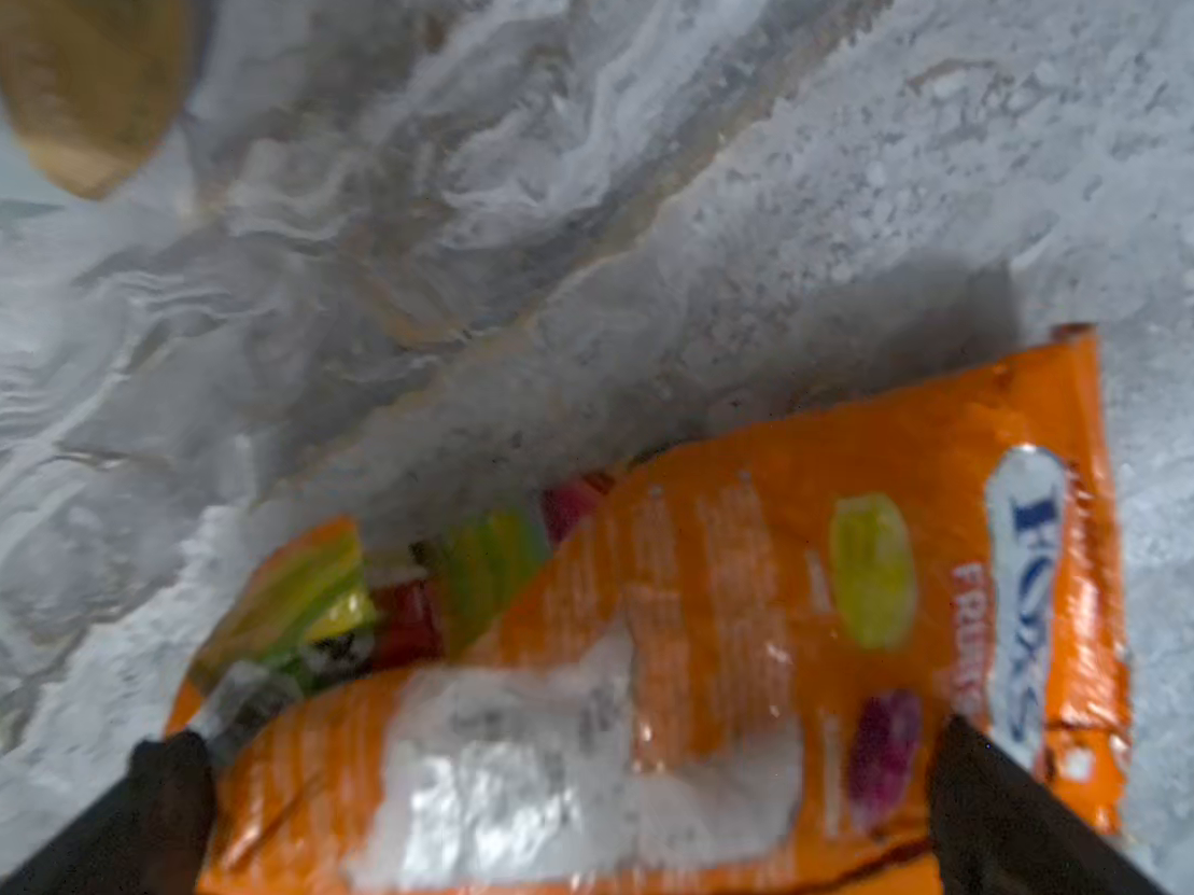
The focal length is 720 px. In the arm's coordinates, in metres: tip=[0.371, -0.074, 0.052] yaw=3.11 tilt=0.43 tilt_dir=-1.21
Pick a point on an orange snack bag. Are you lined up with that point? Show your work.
Orange snack bag: pixel (560, 824)
Spot straight below the gripper: (570, 771)
Offset right in the picture ≈ 0.000 m
Offset up in the picture ≈ -0.002 m
Picture right, in the arm's axes = (cos(yaw), sin(yaw)) = (cos(3.11), sin(3.11)) = (-1.000, 0.032)
Picture up, in the arm's axes = (-sin(yaw), cos(yaw)) = (-0.032, -1.000)
Move = offset right * picture right + offset up * picture up = 0.000 * (-1.000, 0.032) + (-0.002) * (-0.032, -1.000) = (0.000, 0.002) m
Goal = tip + move = (0.371, -0.074) + (0.000, 0.002) = (0.371, -0.072) m
Distance to move = sqrt(0.000^2 + 0.002^2) = 0.002 m
Lined up (within 0.02 m)? 0.002 < 0.02, so yes
